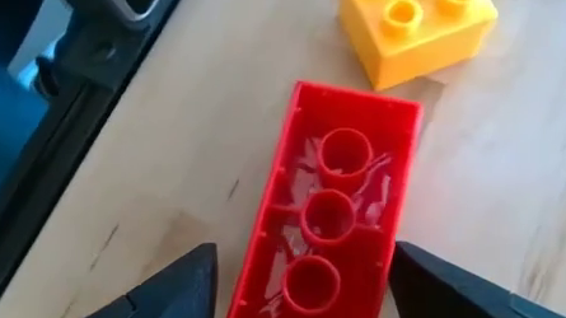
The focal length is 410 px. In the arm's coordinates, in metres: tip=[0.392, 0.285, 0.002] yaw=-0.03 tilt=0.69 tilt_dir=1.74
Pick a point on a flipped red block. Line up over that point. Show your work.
Flipped red block: at (326, 228)
Where the gripper would land: (312, 260)
Error right in the picture ~ 0.004 m
Error up in the picture ~ 0.007 m
Picture right, in the arm's axes = (cos(yaw), sin(yaw)) = (cos(-0.03), sin(-0.03)) = (1.000, -0.030)
Picture up, in the arm's axes = (-sin(yaw), cos(yaw)) = (0.030, 1.000)
Move = error right * picture right + error up * picture up = 0.004 * (1.000, -0.030) + 0.007 * (0.030, 1.000) = (0.004, 0.007) m
New position = tip + move = (0.392, 0.285) + (0.004, 0.007) = (0.396, 0.292) m
Distance to move = sqrt(0.004**2 + 0.007**2) = 0.008 m
Lined up before the move (within 0.02 m)? 0.008 < 0.02, so yes
